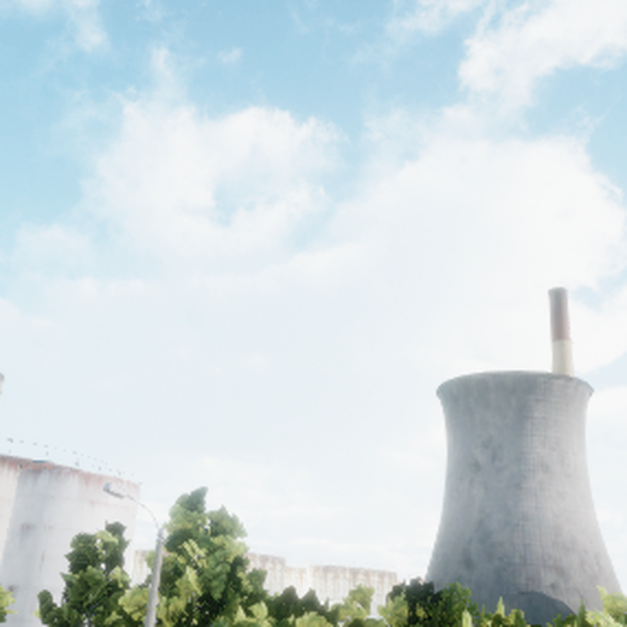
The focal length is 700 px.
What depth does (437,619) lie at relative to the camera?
21.0m

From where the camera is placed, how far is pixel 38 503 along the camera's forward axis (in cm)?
6723

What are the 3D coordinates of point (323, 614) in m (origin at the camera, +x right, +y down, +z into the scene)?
(0.18, 10.48, 23.89)

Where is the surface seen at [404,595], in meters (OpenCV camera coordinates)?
(2.68, 8.91, 22.00)

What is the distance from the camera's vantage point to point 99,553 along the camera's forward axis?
37487 mm

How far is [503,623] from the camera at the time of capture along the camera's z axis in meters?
20.8

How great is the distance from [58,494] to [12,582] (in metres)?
9.24

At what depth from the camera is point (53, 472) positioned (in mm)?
68271

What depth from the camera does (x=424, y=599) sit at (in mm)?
21902

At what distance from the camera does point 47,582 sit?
211 ft

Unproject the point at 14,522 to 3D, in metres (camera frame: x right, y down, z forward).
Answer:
(-30.83, 21.67, 67.98)

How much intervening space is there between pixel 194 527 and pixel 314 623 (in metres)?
8.25

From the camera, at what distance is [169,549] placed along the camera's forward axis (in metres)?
29.1

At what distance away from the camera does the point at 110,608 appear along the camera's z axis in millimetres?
37718
